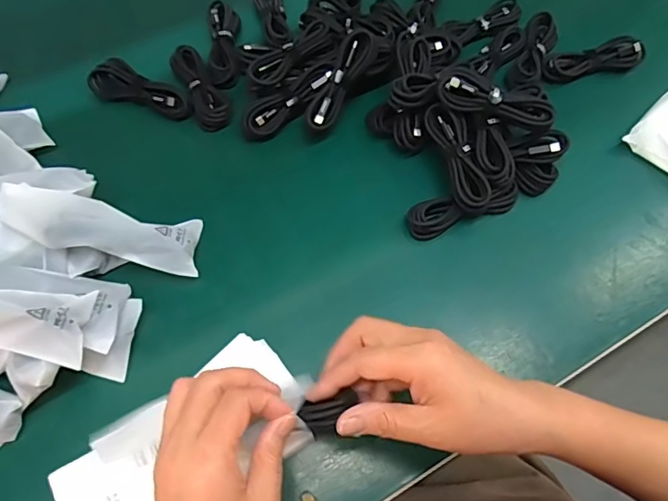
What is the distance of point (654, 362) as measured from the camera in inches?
50.71

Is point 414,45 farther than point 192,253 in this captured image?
Yes

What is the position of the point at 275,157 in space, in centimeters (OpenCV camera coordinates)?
(-5.7, -9.1, 47.4)

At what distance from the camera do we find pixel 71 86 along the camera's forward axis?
524mm

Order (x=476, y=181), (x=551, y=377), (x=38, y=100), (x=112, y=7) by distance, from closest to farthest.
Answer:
1. (x=551, y=377)
2. (x=476, y=181)
3. (x=38, y=100)
4. (x=112, y=7)

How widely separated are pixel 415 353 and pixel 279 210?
0.214 meters

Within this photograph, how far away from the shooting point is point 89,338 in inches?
14.32

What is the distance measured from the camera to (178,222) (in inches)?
17.28

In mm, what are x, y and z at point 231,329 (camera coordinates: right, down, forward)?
(-88, 69, 420)

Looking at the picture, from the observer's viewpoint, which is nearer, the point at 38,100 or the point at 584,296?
the point at 584,296

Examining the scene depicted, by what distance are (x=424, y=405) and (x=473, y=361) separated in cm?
4.1

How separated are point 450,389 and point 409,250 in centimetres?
17.5

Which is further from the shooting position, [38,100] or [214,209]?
[38,100]

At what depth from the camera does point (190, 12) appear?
589mm

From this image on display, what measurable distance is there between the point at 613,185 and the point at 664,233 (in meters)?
0.064

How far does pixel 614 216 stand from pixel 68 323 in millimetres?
481

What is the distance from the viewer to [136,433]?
34.5 cm

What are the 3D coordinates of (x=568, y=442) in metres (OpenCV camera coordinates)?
(0.139, 0.114, 0.289)

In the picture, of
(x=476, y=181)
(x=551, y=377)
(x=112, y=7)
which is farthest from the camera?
(x=112, y=7)

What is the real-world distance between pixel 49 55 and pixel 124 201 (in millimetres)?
238

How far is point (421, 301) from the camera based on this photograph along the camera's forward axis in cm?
42.4

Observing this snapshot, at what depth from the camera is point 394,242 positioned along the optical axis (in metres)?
0.441

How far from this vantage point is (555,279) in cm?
43.7
